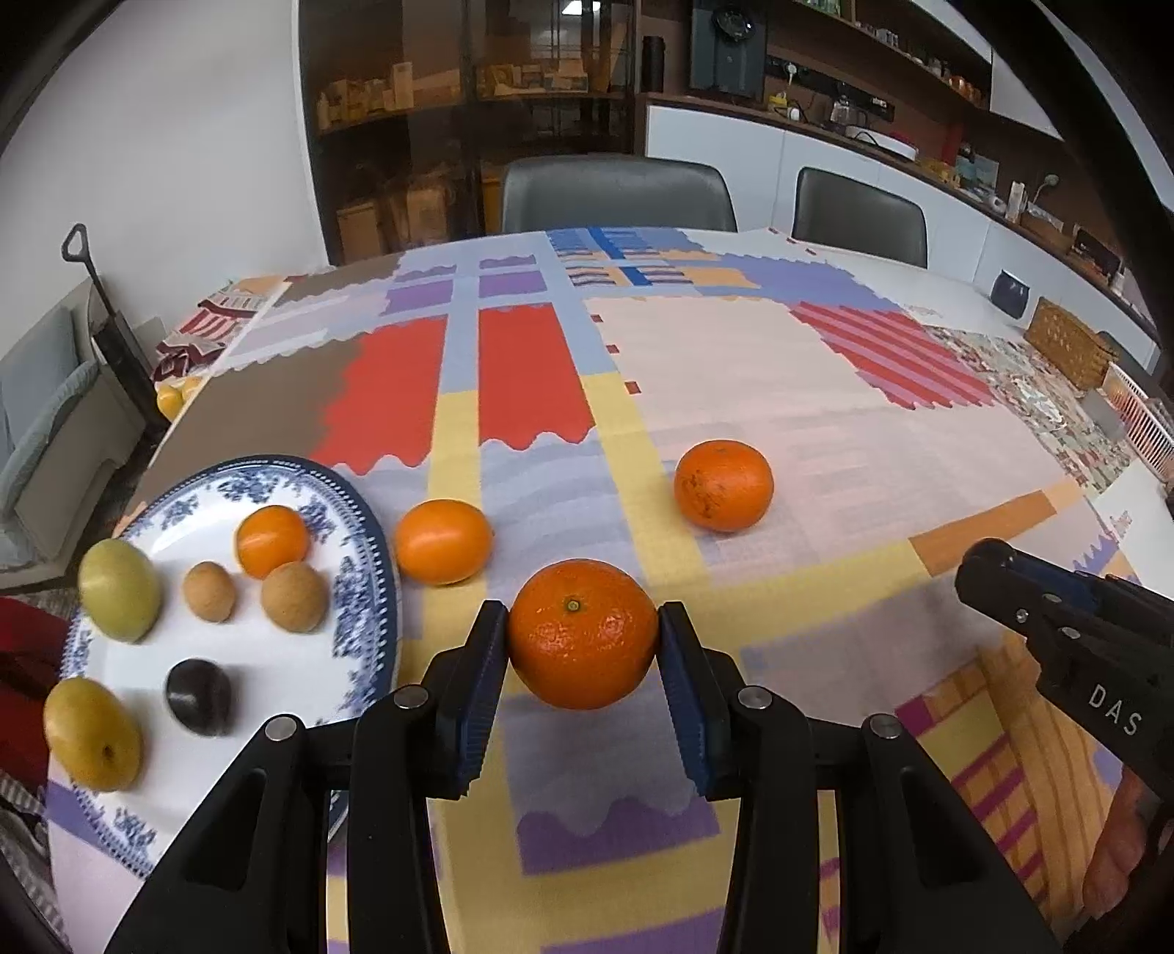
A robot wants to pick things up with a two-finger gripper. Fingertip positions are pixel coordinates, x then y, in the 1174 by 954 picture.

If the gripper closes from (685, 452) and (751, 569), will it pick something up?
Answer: Yes

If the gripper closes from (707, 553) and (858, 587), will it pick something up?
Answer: No

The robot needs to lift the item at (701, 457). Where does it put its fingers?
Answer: [[649, 481], [787, 528]]

